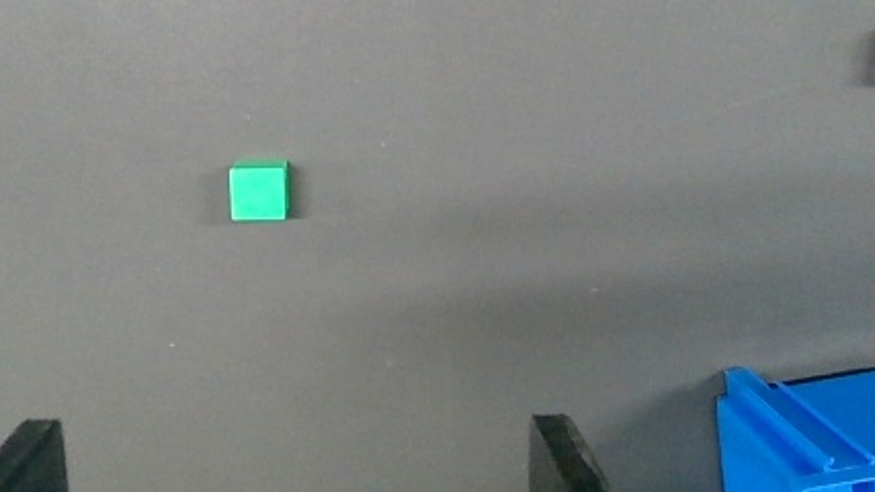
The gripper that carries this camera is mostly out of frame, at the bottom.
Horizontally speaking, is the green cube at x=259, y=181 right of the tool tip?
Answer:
No
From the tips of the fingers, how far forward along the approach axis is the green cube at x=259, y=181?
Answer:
38 cm
